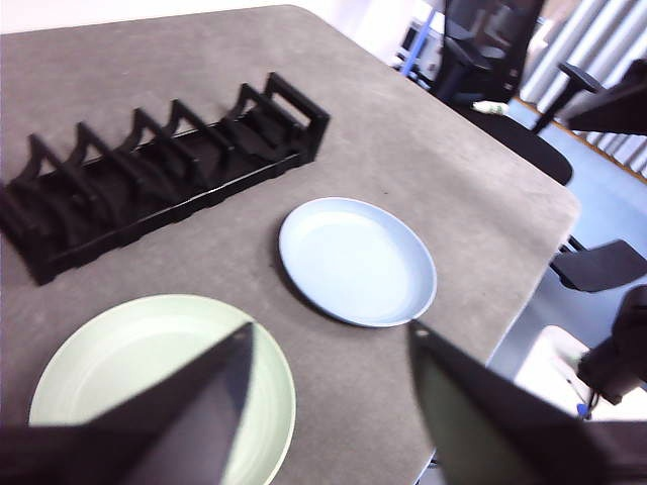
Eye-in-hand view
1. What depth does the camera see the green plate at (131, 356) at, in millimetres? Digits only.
408
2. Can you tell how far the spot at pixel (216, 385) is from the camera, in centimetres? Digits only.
9.6
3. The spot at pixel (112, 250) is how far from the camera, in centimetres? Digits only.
47.9
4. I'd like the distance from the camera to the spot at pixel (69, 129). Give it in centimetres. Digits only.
57.6
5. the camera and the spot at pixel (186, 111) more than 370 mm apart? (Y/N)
Y
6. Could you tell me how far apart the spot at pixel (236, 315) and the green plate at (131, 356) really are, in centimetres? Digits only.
9.7
